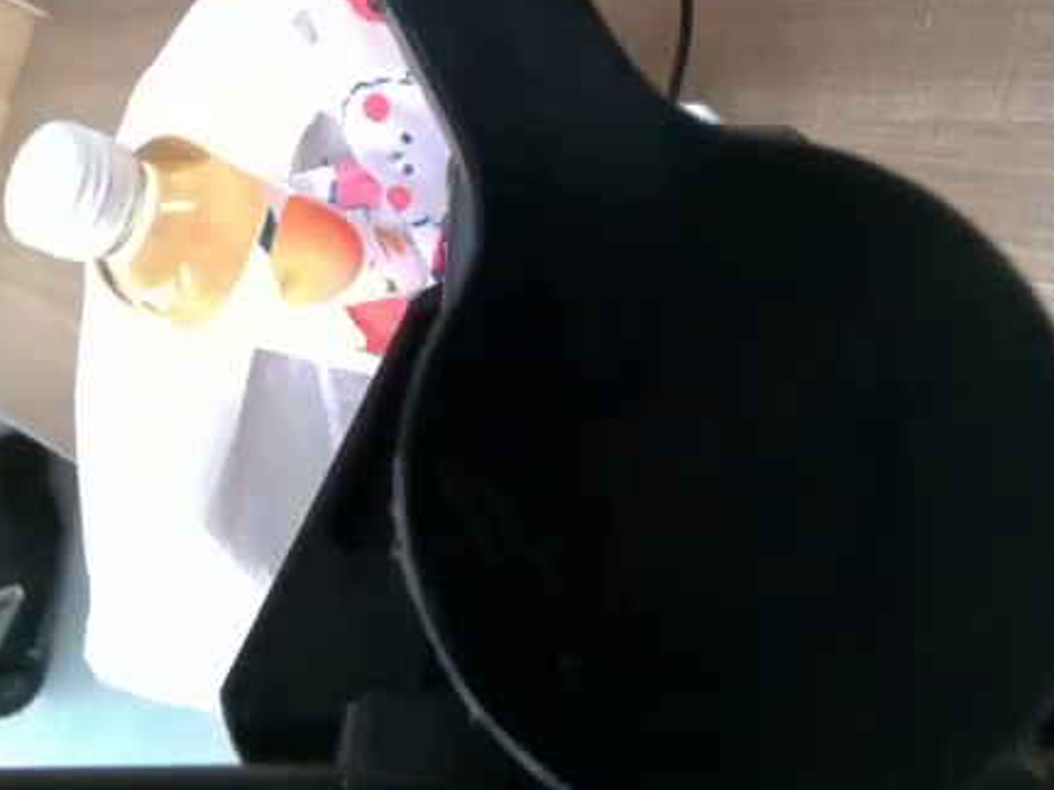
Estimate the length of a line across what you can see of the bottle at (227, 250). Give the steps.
Actual size ≈ 12.2 cm
Endpoints: (12, 167), (361, 303)
Size in pixels = √((361 - 12)² + (303 - 167)²) = 375 px
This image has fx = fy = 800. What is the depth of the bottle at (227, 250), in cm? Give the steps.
Depth = focal length × actual size / size in pixels = 800 × 12.2 / 375 = 26.0 cm
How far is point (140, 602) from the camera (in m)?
0.39
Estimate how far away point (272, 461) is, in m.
0.42
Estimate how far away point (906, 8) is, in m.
0.27
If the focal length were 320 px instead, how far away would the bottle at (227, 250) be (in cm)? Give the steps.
Depth = focal length × actual size / size in pixels = 320 × 12.2 / 375 = 10.4 cm
